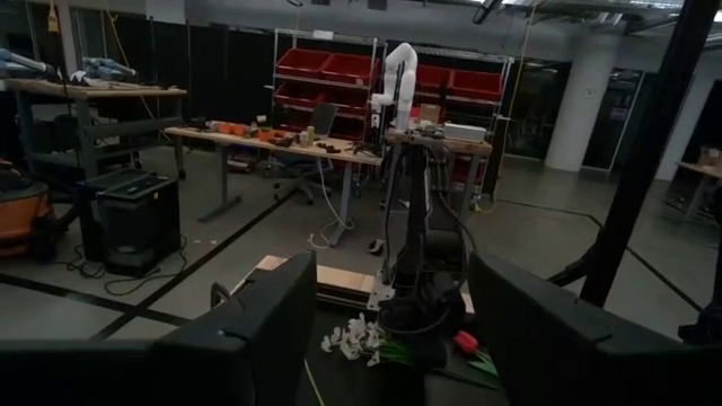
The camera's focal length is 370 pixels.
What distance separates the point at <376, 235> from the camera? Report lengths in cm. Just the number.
333.9

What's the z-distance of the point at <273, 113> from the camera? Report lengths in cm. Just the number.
352.6

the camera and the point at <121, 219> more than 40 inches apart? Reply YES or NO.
YES

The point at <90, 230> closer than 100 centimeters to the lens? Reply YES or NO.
NO

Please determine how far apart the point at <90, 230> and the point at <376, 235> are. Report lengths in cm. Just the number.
213.7

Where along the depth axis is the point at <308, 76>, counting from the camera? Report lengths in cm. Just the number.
417.6

